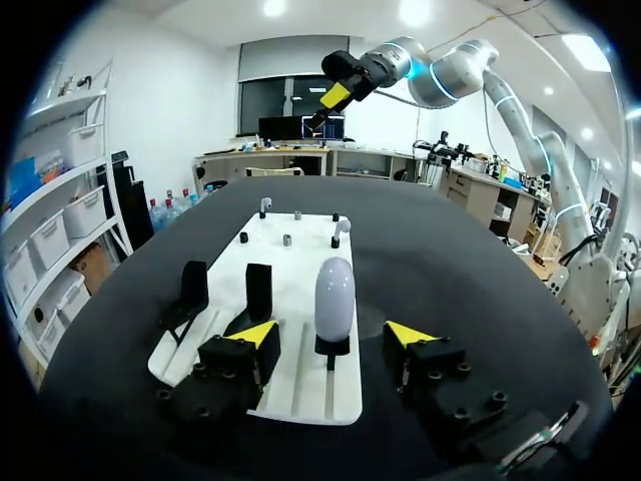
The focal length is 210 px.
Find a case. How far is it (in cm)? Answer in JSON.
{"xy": [335, 297], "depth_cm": 11.6}
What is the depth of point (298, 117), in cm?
224.8
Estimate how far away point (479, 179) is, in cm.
137.2
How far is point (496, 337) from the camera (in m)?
0.140
